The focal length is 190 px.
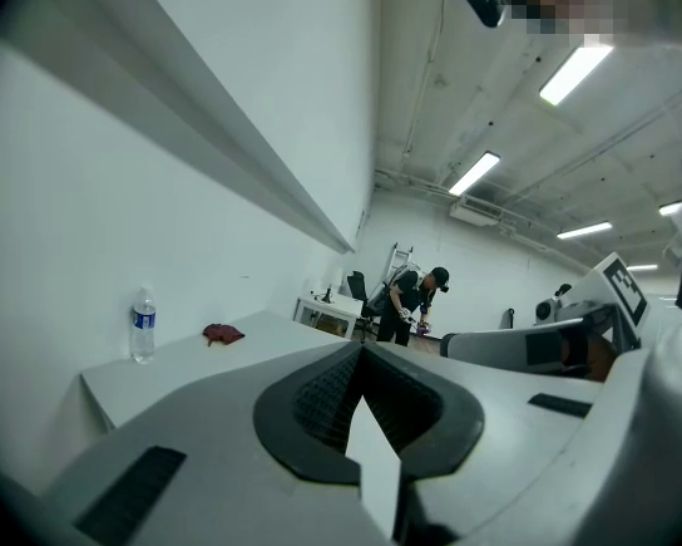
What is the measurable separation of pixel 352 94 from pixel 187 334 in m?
1.453

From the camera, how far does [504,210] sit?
259.2 cm

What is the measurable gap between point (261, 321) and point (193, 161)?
0.794m

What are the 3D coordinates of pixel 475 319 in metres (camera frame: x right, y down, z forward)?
(2.944, 1.098, 3.587)

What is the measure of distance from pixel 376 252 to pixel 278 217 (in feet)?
10.026

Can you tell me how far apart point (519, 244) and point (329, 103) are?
516.9cm

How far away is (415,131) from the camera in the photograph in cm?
195.9

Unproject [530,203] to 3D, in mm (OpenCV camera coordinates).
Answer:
(3684, -1253, 2494)

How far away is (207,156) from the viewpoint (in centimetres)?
42.2

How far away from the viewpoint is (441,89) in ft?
4.064

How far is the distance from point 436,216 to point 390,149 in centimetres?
198.1

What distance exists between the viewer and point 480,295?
11.705ft

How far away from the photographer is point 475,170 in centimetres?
175.7

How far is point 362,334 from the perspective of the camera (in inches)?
134.45

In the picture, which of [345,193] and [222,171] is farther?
[345,193]

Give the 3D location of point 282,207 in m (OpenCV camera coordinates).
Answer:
(-0.313, -0.340, 0.946)

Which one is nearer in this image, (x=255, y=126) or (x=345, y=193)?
(x=255, y=126)

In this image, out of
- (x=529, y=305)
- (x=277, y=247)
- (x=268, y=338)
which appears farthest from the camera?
(x=529, y=305)

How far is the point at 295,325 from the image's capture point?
1.062m

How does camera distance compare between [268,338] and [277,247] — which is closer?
[268,338]

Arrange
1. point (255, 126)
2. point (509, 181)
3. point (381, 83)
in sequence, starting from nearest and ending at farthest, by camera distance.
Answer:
1. point (255, 126)
2. point (381, 83)
3. point (509, 181)

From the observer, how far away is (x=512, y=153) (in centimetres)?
165.9

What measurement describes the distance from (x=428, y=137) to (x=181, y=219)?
280.0 cm
